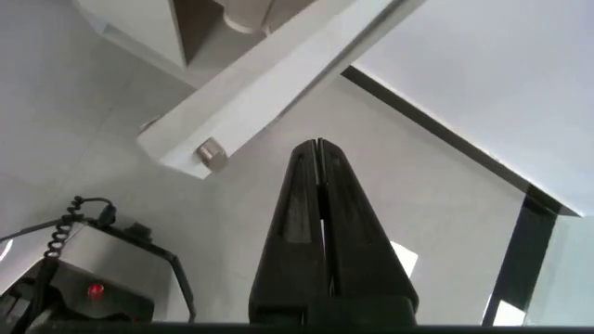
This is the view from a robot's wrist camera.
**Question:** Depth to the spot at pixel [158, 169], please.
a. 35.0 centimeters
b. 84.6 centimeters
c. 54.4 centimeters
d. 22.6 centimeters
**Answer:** b.

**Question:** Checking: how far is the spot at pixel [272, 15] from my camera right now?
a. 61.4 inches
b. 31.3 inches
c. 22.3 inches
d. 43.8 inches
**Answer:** c.

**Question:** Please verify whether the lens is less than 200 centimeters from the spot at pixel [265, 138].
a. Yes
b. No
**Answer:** a.

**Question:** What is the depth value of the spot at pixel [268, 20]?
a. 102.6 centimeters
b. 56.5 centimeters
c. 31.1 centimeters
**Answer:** b.

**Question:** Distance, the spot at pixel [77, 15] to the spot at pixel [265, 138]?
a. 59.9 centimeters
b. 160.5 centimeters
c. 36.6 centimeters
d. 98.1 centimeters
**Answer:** a.

